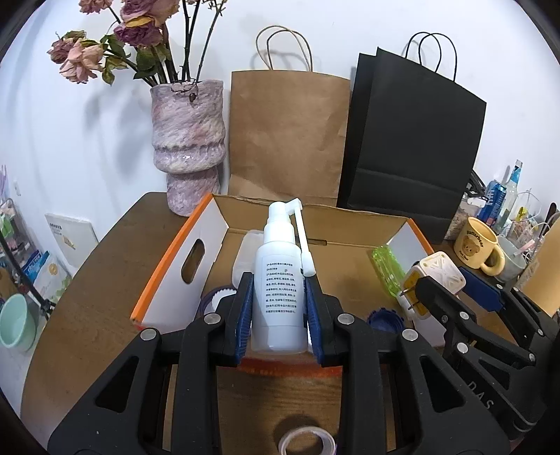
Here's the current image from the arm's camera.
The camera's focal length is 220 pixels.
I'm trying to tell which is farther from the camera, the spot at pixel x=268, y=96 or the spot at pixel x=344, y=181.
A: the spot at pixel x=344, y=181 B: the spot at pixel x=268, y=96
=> A
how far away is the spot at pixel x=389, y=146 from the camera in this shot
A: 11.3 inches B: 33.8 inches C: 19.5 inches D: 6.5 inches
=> A
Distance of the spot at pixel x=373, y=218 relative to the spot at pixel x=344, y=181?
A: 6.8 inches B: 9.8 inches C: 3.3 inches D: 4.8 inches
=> C
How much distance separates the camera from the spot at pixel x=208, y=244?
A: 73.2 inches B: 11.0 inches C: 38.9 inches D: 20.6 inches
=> B
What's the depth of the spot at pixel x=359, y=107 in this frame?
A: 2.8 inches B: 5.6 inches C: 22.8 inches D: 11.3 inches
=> D
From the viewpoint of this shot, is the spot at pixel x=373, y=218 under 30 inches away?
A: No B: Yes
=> B
